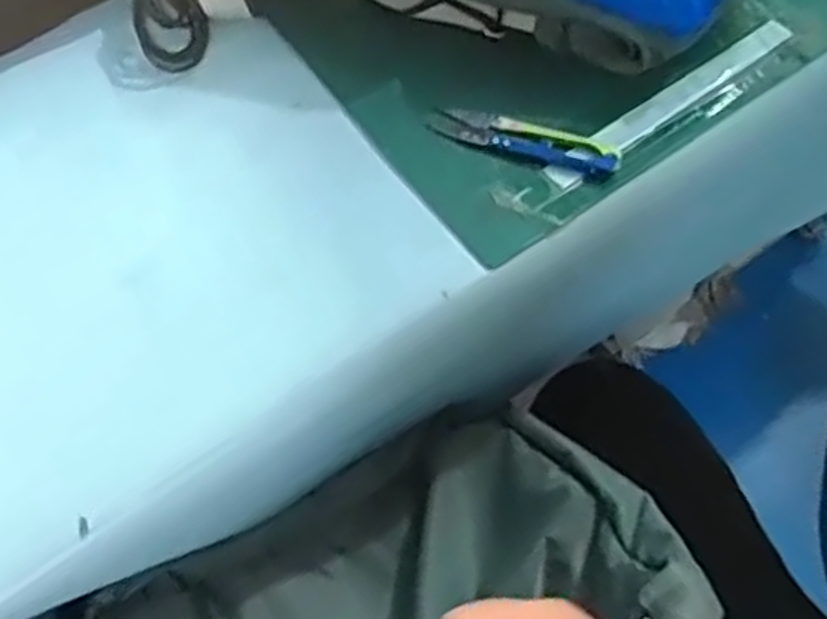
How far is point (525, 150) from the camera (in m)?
0.560
